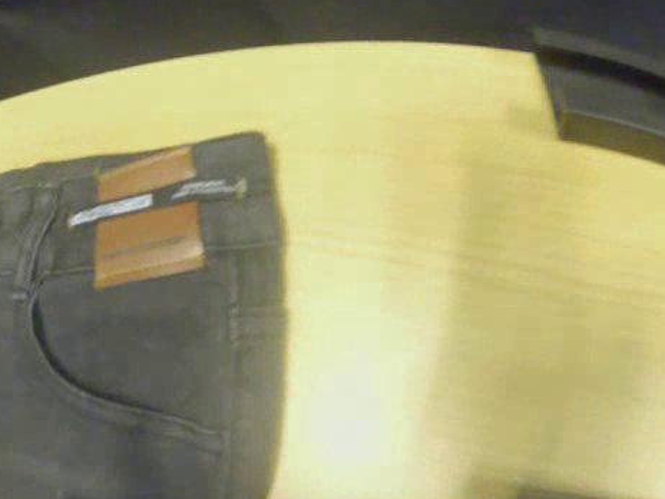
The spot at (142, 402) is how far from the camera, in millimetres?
144 millimetres
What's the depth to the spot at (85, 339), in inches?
6.2 inches
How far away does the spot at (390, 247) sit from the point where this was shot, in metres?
0.161 metres
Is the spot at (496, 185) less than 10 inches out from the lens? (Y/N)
Y
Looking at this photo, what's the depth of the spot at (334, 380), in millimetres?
146 millimetres
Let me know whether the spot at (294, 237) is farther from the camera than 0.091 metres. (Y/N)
Y
